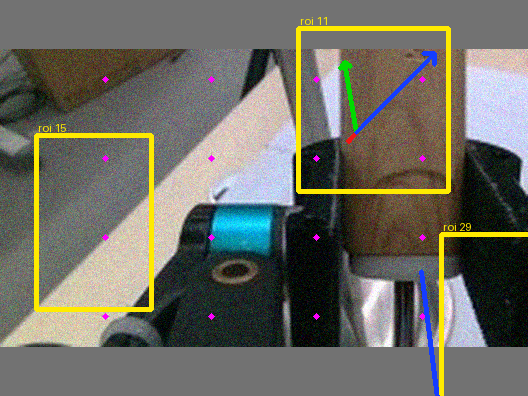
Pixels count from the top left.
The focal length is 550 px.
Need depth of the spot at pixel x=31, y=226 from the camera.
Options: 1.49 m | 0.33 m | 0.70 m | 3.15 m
1.49 m
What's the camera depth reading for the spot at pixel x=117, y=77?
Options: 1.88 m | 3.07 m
1.88 m
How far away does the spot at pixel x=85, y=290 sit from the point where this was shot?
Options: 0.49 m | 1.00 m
0.49 m
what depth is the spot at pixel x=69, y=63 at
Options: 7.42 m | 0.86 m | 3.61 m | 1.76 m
1.76 m
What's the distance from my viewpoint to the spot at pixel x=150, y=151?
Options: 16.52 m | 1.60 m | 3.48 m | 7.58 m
1.60 m
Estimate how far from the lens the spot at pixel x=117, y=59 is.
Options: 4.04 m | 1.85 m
1.85 m
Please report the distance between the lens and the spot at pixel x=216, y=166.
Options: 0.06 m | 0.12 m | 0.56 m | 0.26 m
0.56 m
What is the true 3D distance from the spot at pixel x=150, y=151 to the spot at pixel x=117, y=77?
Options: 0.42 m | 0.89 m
0.42 m
